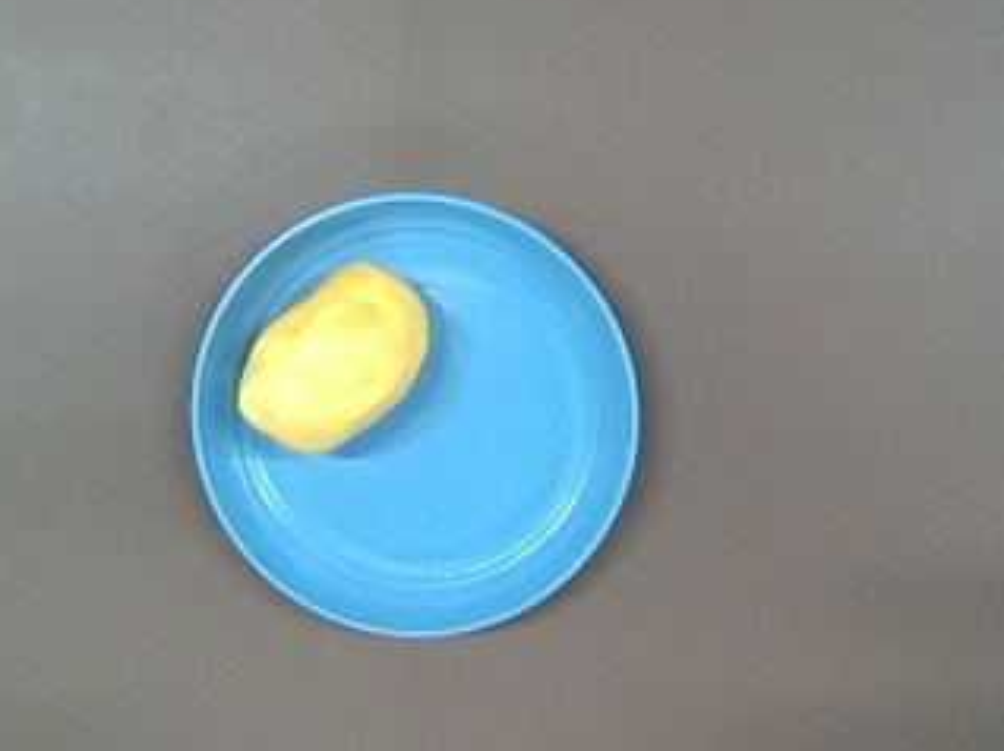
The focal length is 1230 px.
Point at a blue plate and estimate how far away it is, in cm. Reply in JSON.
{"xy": [468, 503], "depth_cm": 56.7}
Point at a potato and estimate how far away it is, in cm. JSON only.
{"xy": [336, 361], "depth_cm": 51.3}
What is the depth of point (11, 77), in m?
0.547
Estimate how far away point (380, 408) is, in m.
0.529
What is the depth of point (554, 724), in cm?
58.7
